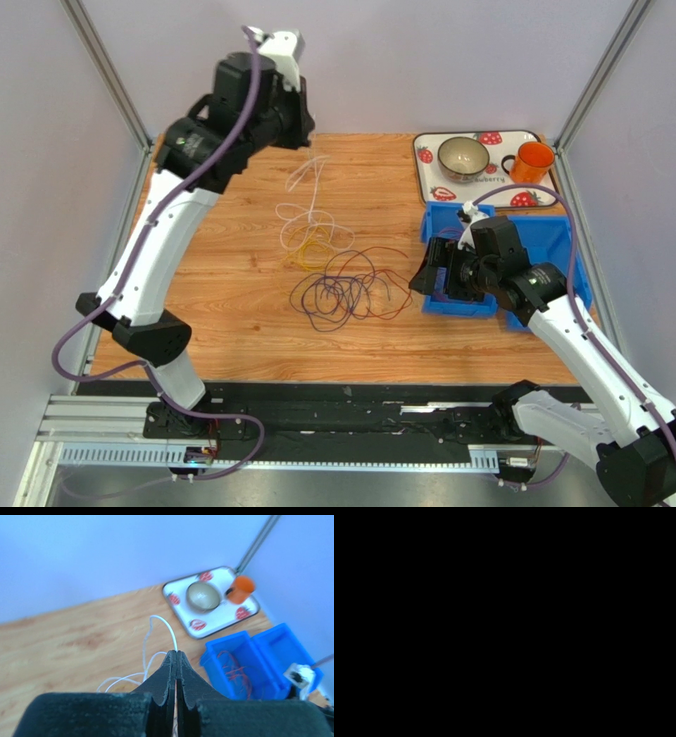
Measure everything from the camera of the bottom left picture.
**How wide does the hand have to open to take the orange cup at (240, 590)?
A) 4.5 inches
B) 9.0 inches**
A

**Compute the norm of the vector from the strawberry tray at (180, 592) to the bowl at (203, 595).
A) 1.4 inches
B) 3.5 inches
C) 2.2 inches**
B

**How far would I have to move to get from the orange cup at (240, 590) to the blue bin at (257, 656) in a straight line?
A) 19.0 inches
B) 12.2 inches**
B

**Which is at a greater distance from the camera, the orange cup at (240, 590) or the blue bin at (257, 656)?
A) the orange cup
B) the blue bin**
A

